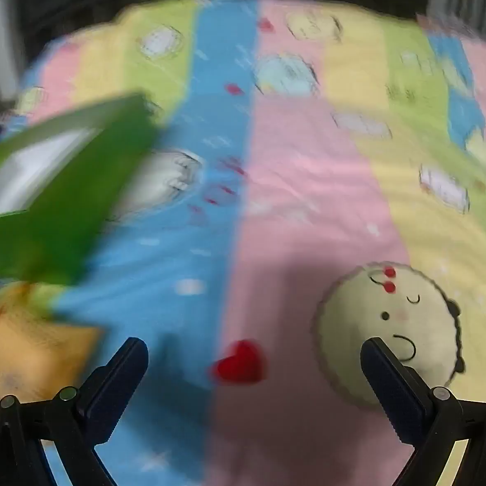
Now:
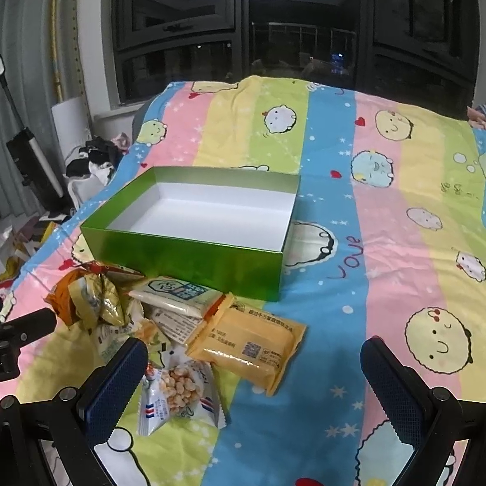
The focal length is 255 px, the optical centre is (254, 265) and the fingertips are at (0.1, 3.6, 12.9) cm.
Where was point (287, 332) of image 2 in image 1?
[49, 352]
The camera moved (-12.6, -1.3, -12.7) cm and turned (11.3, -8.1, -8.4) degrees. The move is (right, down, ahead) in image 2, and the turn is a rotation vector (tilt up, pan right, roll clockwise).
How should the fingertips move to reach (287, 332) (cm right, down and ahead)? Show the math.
Same point in image 1: (49, 352)
Lens distortion: too large to triangulate
Depth ≈ 22.3 cm
Right of the camera = (x - centre x) * depth / focal length = (287 - 254) * 22.3 / 255 = 2.9 cm
Down from the camera = (y - centre y) * depth / focal length = (332 - 265) * 22.3 / 255 = 5.9 cm
From the fingertips = (right, down, depth) - fingertips = (2.9, 5.9, 22.3) - (0.1, 3.6, 12.9) = (2.8, 2.3, 9.4) cm
If I closed now, would that point be between the fingertips? no
